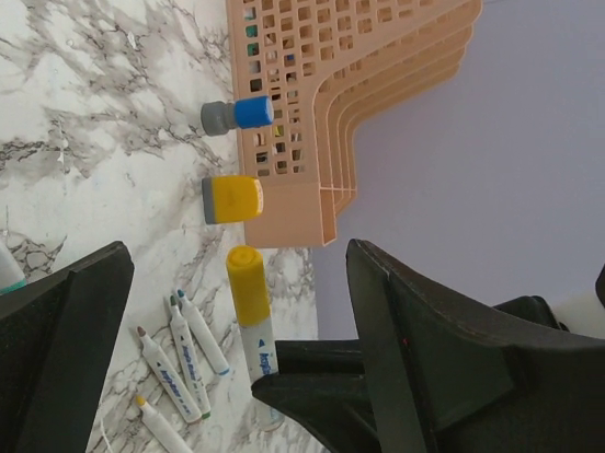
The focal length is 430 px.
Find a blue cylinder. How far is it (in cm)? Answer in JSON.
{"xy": [255, 111], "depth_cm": 39.0}
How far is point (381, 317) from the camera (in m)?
0.108
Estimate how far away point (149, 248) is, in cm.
31.0
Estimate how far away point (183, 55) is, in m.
0.383
